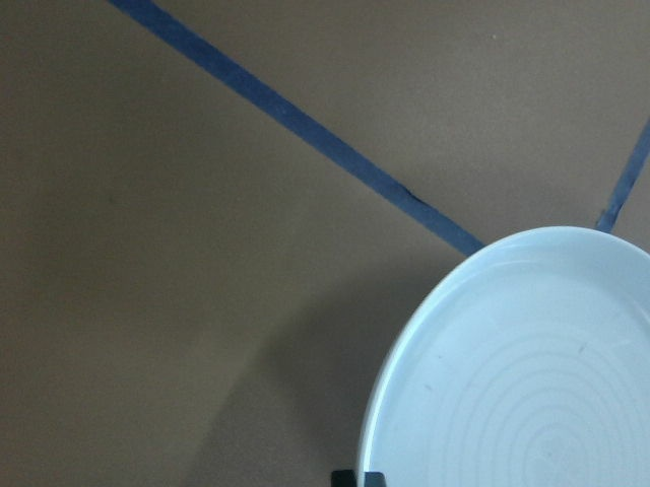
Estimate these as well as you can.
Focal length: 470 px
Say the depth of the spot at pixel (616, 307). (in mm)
208 mm
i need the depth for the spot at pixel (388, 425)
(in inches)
7.3 in
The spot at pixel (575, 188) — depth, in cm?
23.4 cm
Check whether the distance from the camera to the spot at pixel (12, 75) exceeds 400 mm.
no
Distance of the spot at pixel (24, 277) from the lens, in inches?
6.7 in
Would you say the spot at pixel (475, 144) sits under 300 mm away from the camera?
yes
